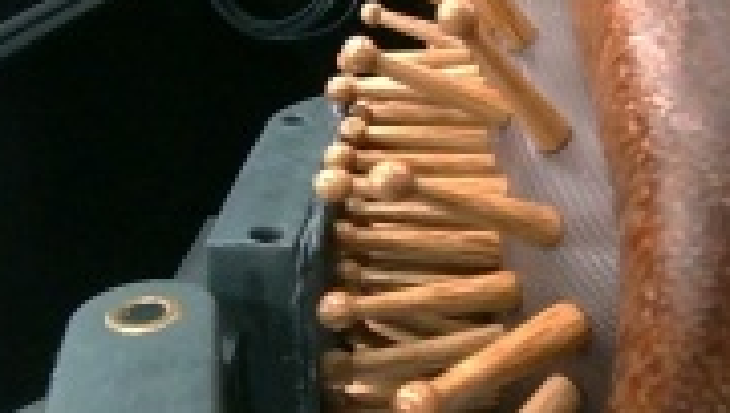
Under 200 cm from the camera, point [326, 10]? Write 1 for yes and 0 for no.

1

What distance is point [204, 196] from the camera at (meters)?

1.429 m

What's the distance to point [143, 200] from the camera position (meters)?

1.371 m

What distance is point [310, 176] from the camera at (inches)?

3.8 in

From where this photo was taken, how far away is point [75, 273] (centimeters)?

131.5 cm

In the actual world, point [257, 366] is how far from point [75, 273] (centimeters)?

129.4 cm

